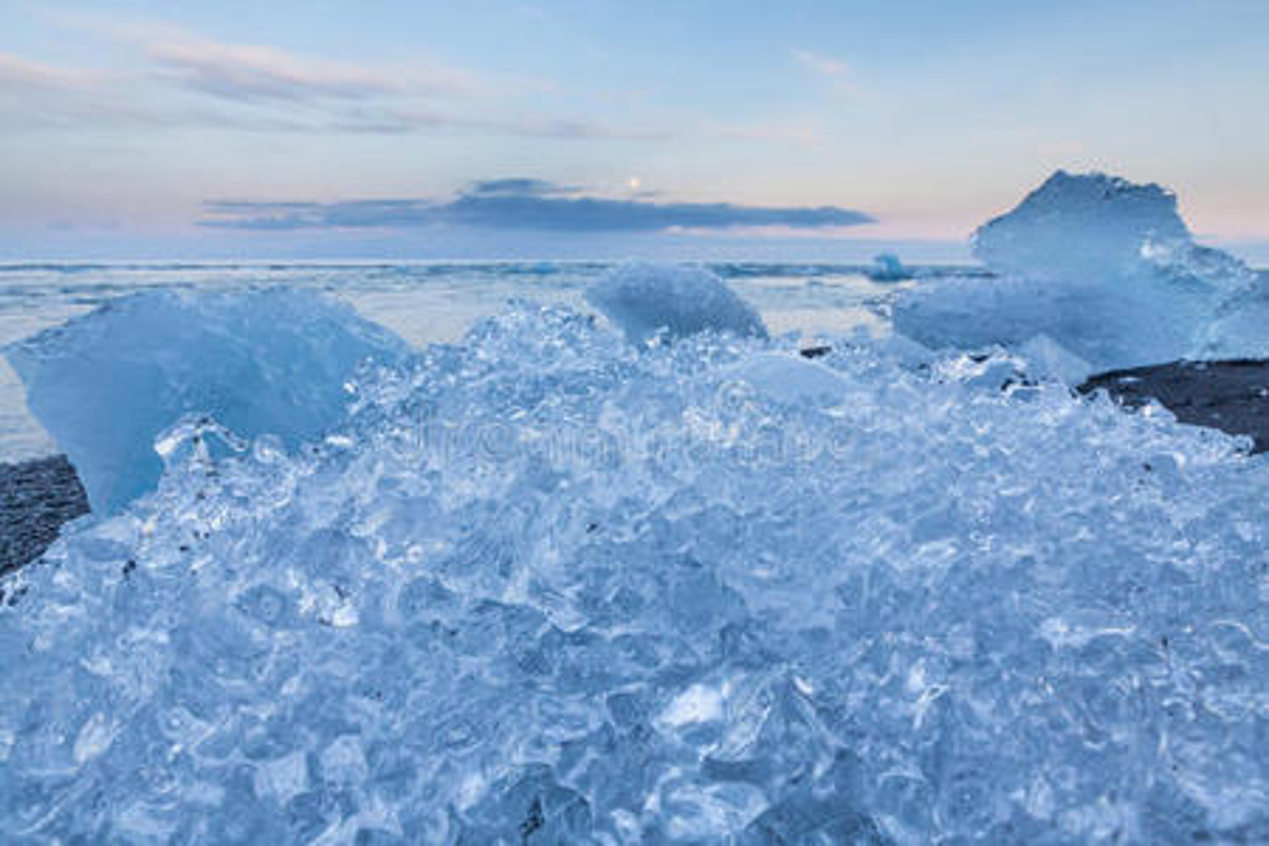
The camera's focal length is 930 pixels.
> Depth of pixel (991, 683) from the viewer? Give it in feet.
4.7 feet.
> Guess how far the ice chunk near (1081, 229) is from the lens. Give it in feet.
13.2 feet.
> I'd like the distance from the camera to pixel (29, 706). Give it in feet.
4.6 feet.
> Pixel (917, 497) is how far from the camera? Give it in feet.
5.3 feet.
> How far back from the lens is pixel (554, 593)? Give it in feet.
4.9 feet.
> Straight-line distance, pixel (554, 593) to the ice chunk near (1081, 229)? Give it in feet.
11.4 feet.
